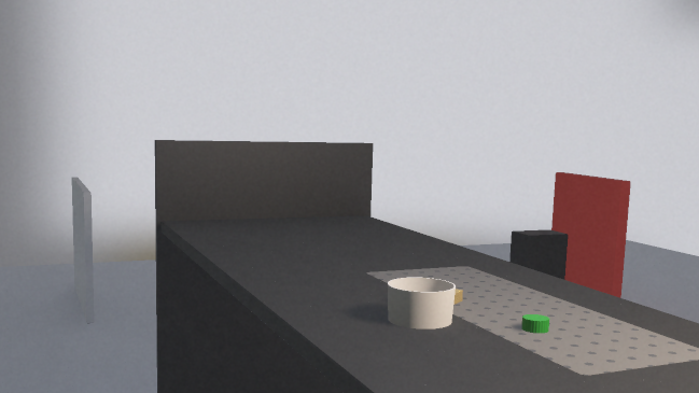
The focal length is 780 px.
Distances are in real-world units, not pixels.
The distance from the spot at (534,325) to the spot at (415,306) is 6.6 inches.
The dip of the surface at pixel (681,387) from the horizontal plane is 0°.
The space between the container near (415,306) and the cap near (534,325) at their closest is 3.9 inches.
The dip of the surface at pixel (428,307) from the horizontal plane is 87°.
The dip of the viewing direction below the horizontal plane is 6°.
